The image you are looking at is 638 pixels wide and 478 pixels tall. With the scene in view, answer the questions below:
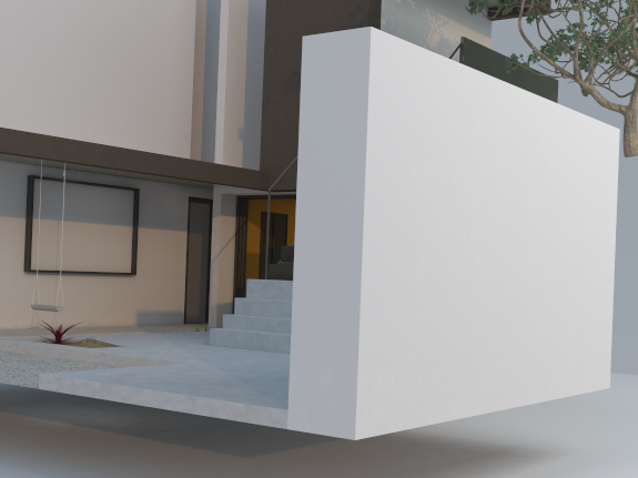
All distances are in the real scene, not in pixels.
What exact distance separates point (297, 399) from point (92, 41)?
935 centimetres

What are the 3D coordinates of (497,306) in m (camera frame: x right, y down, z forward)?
(1.27, 0.48, 7.04)

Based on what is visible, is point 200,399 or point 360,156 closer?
point 360,156

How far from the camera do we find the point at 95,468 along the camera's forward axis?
24.6 ft

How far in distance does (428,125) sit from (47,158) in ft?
19.2

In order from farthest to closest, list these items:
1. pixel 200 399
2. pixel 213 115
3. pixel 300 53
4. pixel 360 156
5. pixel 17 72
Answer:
1. pixel 213 115
2. pixel 300 53
3. pixel 17 72
4. pixel 200 399
5. pixel 360 156

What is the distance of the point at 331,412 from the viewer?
566 cm

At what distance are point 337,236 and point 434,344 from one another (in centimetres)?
111

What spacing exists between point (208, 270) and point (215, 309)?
1267 mm

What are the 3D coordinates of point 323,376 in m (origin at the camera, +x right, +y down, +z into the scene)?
(0.03, 0.80, 5.70)

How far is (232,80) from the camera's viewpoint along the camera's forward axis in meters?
15.0

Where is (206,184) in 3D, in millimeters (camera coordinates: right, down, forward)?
(-1725, -835, 15050)

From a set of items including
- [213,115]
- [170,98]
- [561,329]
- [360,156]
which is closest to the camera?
[360,156]

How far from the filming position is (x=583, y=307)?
839cm

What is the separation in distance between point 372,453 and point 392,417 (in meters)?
2.94

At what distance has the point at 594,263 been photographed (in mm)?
8587

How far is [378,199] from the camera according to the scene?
5727 mm

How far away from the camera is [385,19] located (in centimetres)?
1342

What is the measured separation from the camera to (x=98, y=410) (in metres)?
10.5

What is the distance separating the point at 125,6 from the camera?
47.0 ft

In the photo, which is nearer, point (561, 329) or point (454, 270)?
point (454, 270)

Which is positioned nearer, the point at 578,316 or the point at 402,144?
the point at 402,144

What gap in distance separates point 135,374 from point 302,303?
2.17 m
